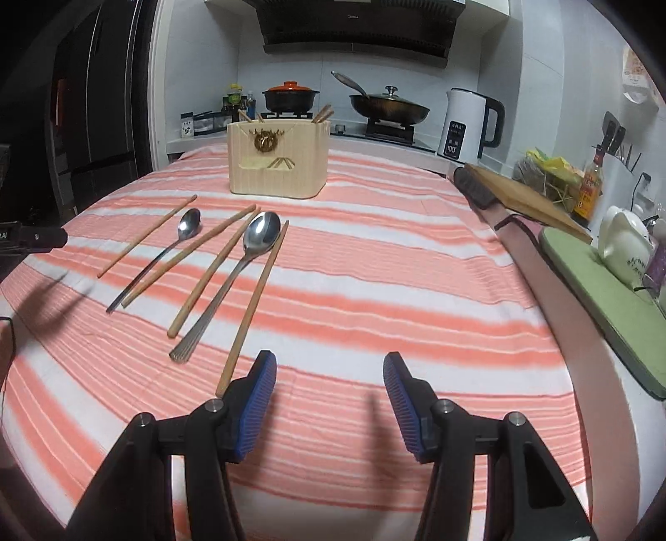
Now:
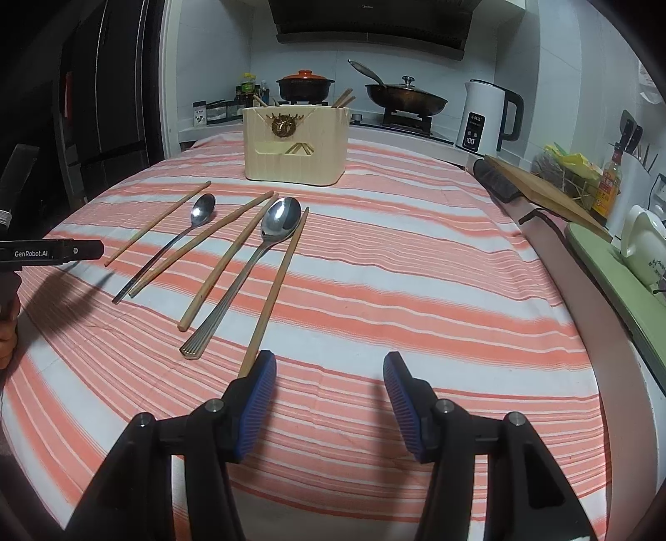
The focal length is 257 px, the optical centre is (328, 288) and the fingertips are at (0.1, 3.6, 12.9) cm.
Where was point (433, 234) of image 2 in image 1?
[409, 243]
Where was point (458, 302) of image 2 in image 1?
[430, 308]
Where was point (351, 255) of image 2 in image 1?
[327, 266]
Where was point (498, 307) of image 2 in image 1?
[470, 311]
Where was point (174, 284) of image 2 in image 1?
[163, 295]
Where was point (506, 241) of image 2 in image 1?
[481, 248]
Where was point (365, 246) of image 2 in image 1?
[341, 257]
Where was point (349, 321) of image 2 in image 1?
[322, 327]
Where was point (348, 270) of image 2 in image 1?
[323, 280]
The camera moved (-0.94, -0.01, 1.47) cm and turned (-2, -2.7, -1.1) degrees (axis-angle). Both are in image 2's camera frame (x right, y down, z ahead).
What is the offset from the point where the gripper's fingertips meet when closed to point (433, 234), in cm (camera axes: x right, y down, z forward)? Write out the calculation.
In image 1: (409, 243)
Lens distortion: too large to triangulate
Depth ≈ 26.3 cm
Right of the camera ≈ 11.7 cm
Down from the camera ≈ -6.0 cm
Offset = (right, down, depth) - fingertips = (11.7, -6.0, 26.3) - (0.1, 3.6, 12.9) = (11.6, -9.6, 13.4) cm
Would closing now pinch that exact spot? no
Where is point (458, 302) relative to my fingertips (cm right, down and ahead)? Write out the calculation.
In image 1: (430, 308)
Lens distortion: too large to triangulate
Depth ≈ 18.5 cm
Right of the camera ≈ 10.3 cm
Down from the camera ≈ 1.2 cm
Offset = (right, down, depth) - fingertips = (10.3, 1.2, 18.5) - (0.1, 3.6, 12.9) = (10.2, -2.4, 5.6) cm
Would closing now pinch that exact spot? no
